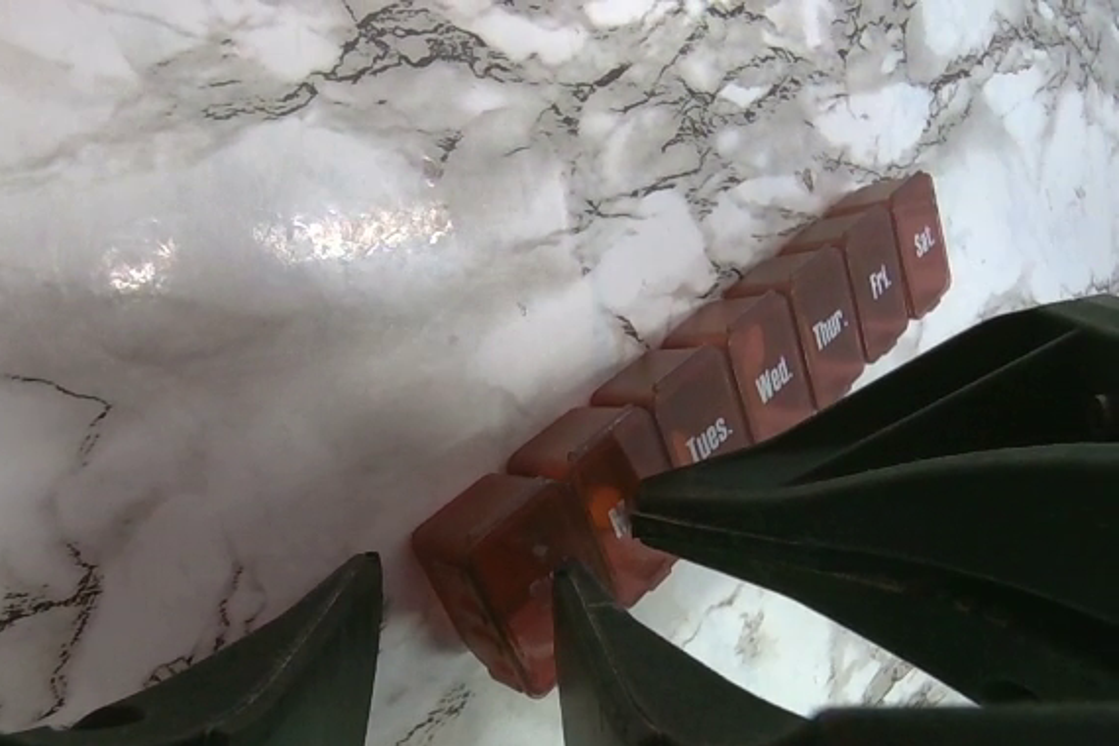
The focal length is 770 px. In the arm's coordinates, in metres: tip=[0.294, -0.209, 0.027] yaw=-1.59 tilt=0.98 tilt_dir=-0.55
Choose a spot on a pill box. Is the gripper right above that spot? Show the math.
Pill box: at (788, 354)
Spot straight below the gripper: (463, 577)
Error right in the picture ≈ 0.094 m
Error up in the picture ≈ 0.048 m
Picture right, in the arm's axes = (cos(yaw), sin(yaw)) = (cos(-1.59), sin(-1.59)) = (-0.019, -1.000)
Picture up, in the arm's axes = (-sin(yaw), cos(yaw)) = (1.000, -0.019)
Move = error right * picture right + error up * picture up = 0.094 * (-0.019, -1.000) + 0.048 * (1.000, -0.019) = (0.046, -0.095) m
Goal = tip + move = (0.294, -0.209) + (0.046, -0.095) = (0.340, -0.304) m
Distance to move = sqrt(0.046^2 + (-0.095)^2) = 0.106 m
Lined up (within 0.02 m)? 0.106 >= 0.02, so no
